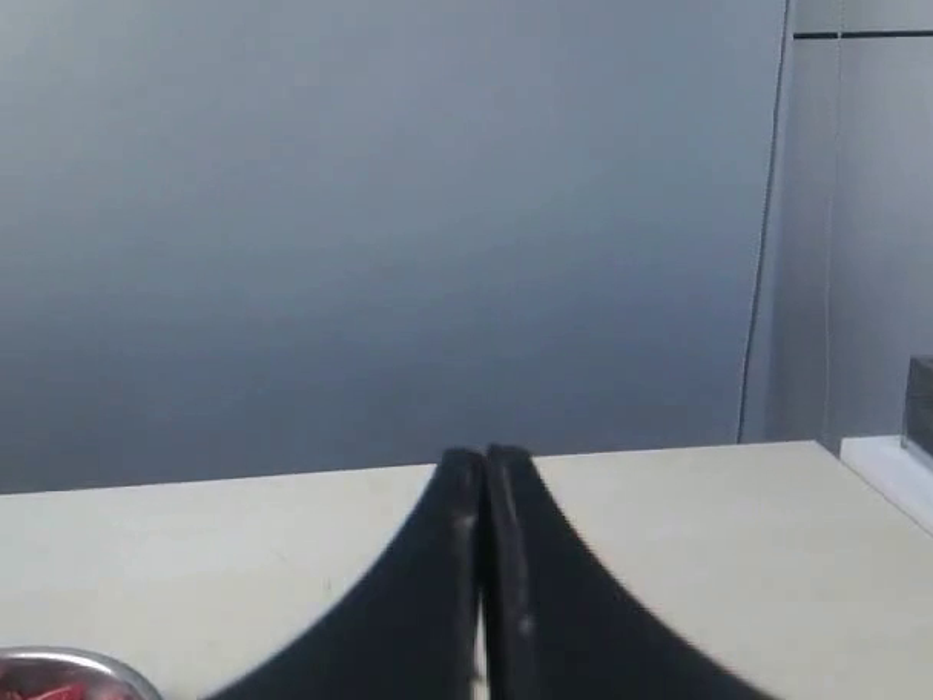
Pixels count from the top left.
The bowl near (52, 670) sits 414 mm from the gripper's fingertips.
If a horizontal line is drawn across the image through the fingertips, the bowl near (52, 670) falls below it.
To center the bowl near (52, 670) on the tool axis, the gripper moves 234 mm to the left and 262 mm down.
